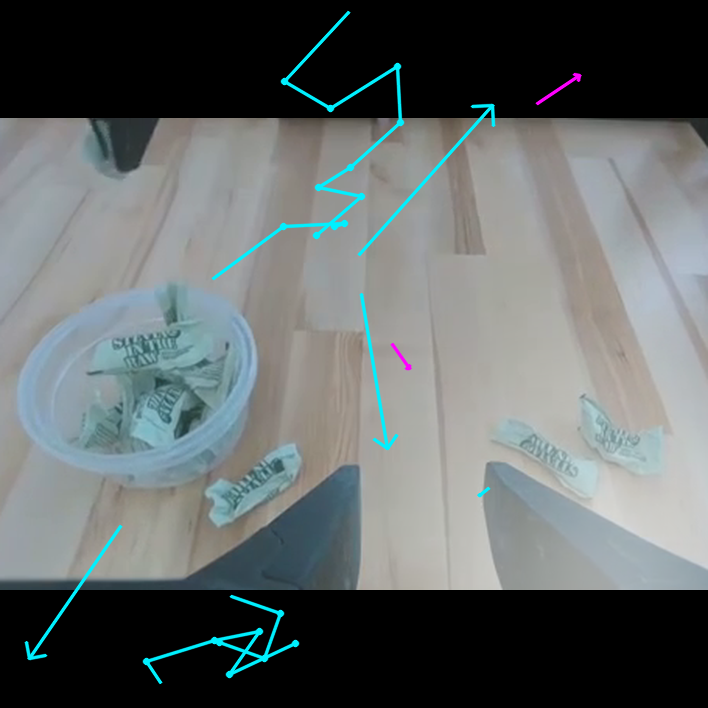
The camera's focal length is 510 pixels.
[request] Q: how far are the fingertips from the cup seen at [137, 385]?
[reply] Roughly 18.9 centimetres
